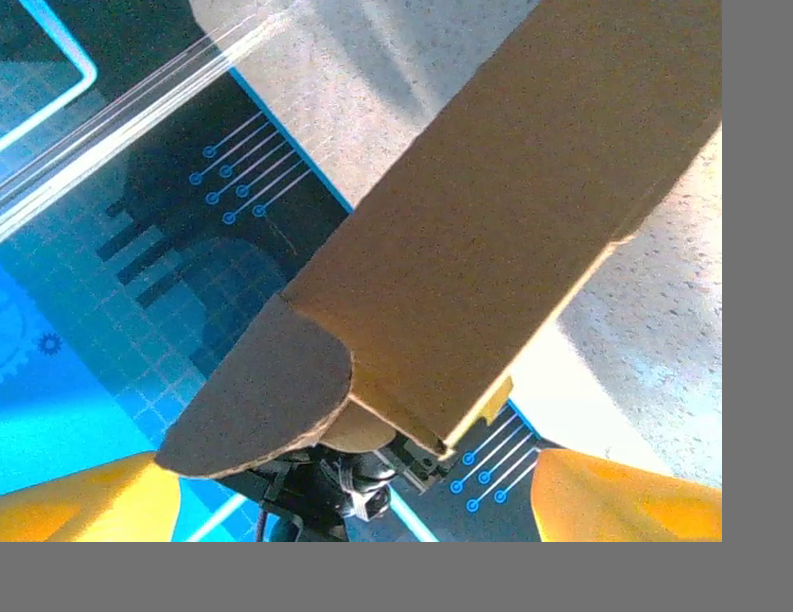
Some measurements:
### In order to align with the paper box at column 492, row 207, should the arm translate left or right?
right

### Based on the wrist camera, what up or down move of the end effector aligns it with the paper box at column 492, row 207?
up: 0.05 meters

